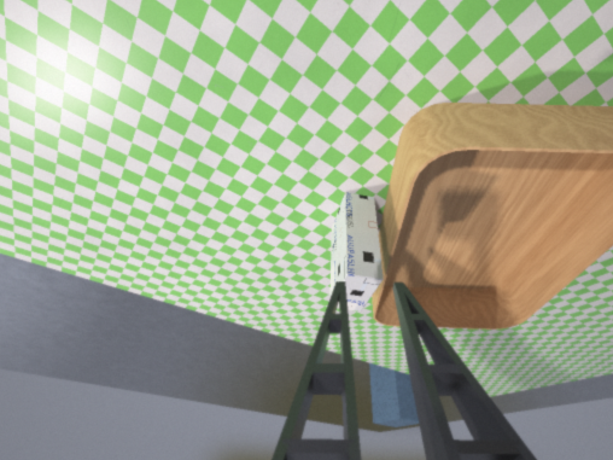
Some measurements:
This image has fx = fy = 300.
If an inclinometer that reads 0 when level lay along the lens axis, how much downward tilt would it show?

40 deg

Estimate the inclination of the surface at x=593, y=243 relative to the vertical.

0 deg

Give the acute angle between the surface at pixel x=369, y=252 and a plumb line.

0 deg

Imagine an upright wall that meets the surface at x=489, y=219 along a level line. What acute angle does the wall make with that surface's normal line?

0 deg

